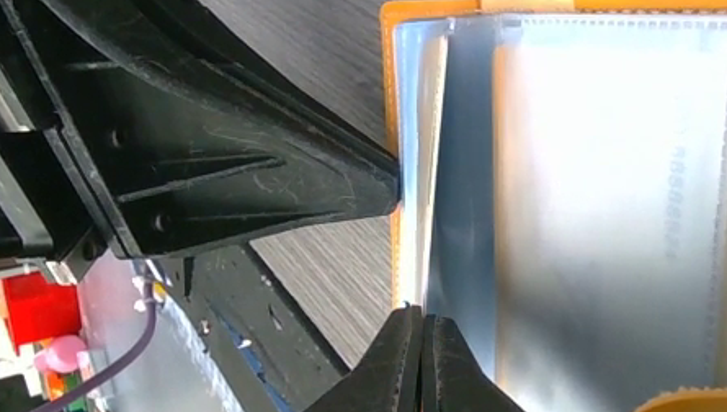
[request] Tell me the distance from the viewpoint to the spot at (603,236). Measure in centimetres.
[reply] It's 11.9 centimetres away.
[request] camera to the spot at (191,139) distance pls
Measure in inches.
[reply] Estimated at 8.2 inches.
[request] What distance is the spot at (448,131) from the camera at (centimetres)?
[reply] Close to 14.3 centimetres.
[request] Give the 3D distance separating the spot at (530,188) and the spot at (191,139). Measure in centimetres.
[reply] roughly 11.2 centimetres
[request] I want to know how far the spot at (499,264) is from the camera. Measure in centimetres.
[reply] That's 13.9 centimetres.
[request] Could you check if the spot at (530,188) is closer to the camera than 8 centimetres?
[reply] No.
